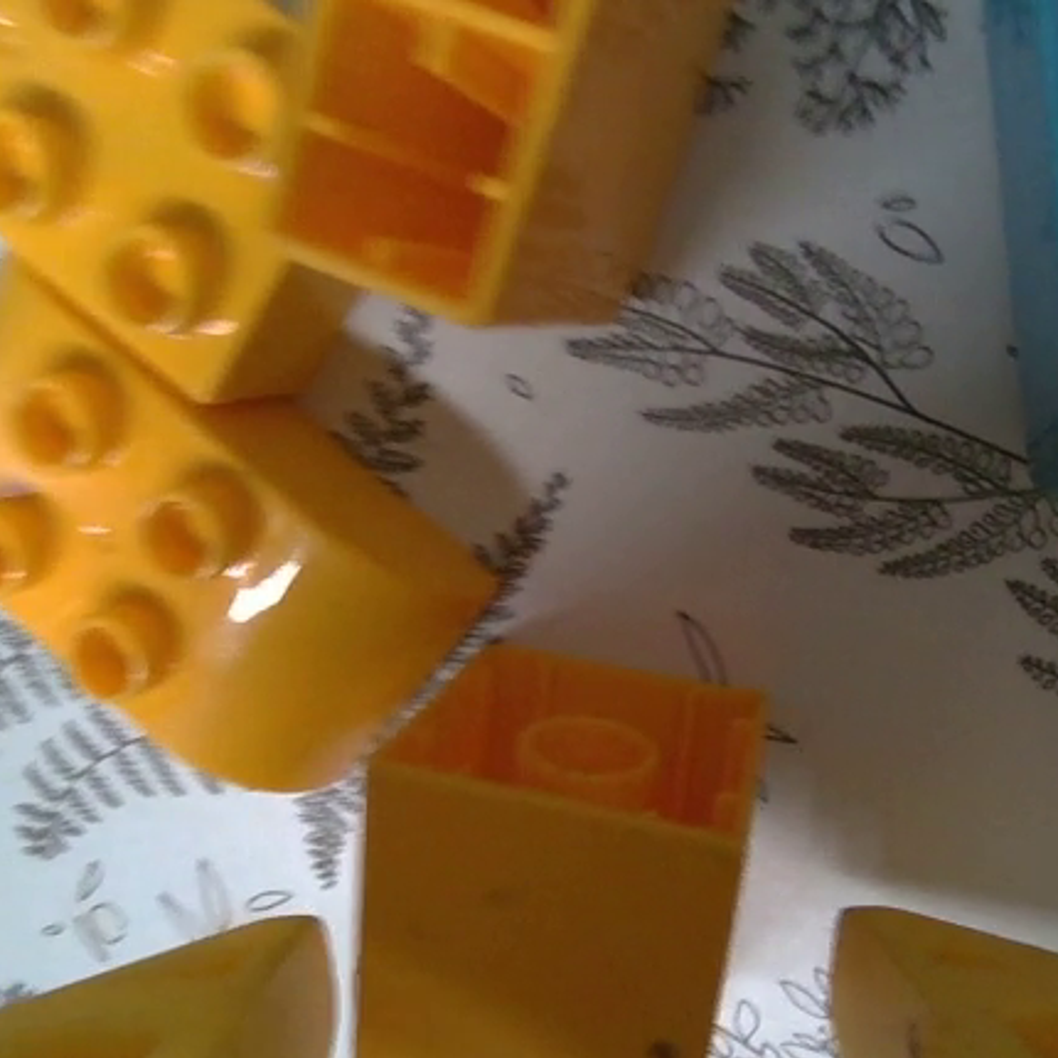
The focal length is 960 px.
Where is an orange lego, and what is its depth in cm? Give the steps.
Pixel: (552, 938)
Edges: (362, 884), (728, 950)
Apparent span = √((728 − 362)² + (950 − 884)²) = 372 px
Real span ≈ 3.1 cm
Depth = focal length × real span / apparent span = 960 × 3.1 / 372 = 8.0 cm
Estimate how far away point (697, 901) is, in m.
0.074
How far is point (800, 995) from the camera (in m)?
0.109
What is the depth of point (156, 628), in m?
0.094
